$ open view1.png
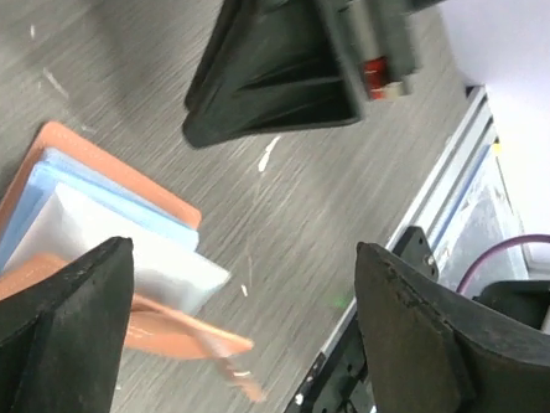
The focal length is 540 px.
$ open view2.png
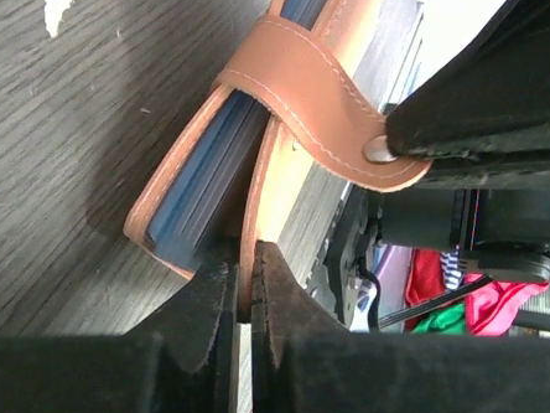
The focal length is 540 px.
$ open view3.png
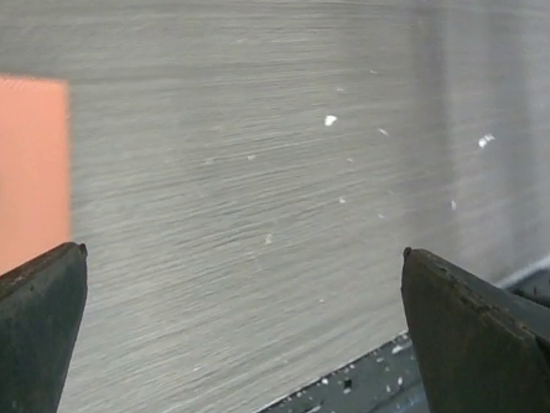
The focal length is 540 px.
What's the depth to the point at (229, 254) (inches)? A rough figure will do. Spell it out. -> Fourteen inches.
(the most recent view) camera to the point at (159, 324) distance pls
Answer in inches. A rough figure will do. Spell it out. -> Twelve inches.
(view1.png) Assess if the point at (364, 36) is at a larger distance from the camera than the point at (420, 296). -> Yes.
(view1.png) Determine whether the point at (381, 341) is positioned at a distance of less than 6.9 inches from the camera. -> Yes.
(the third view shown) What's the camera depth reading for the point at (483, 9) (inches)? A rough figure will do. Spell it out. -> Twenty-one inches.
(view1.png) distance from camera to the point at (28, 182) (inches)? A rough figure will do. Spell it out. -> Nine inches.
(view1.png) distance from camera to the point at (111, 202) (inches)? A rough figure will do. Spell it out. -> Ten inches.
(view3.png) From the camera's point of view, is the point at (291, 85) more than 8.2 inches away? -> Yes.
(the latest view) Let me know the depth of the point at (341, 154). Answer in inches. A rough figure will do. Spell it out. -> Sixteen inches.
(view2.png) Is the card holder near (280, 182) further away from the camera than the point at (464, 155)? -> Yes.
